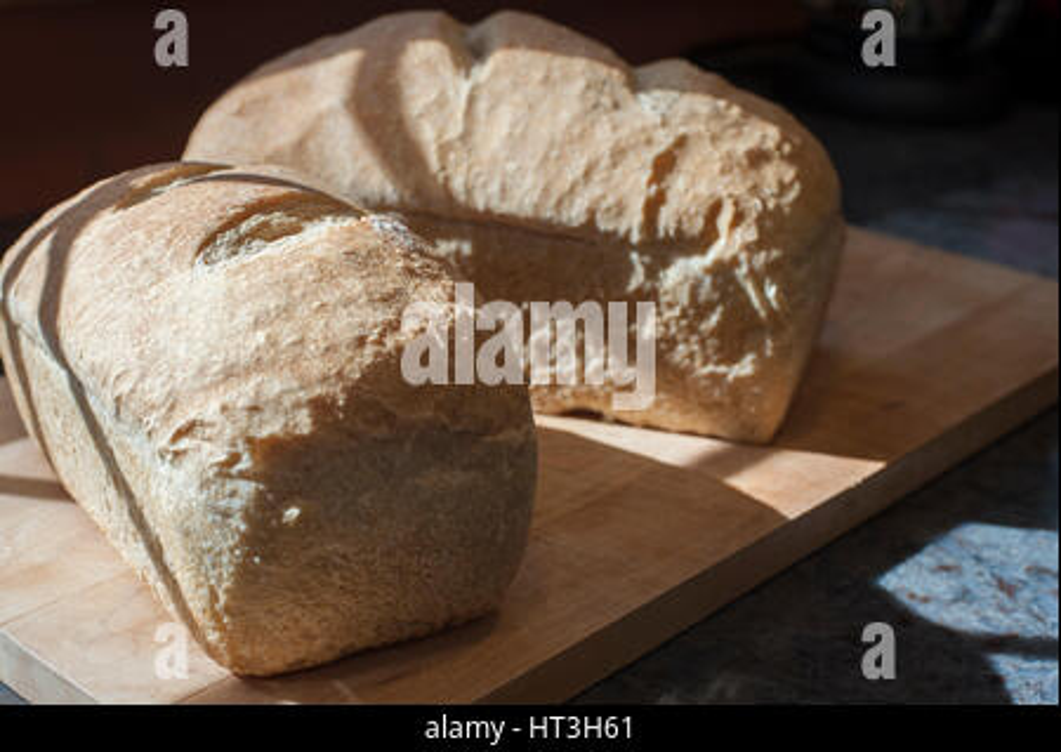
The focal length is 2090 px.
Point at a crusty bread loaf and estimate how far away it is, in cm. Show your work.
Position in the image: (574, 192)
Endpoints: (277, 60), (824, 305)
Size in the image = √((824 - 277)² + (305 - 60)²) = 599 px
Real size ≈ 21.0 cm
Distance = focal length × real size / size in the image = 2090 × 21.0 / 599 = 73.3 cm
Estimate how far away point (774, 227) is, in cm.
71.8
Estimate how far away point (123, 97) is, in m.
0.933
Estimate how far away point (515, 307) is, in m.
0.748
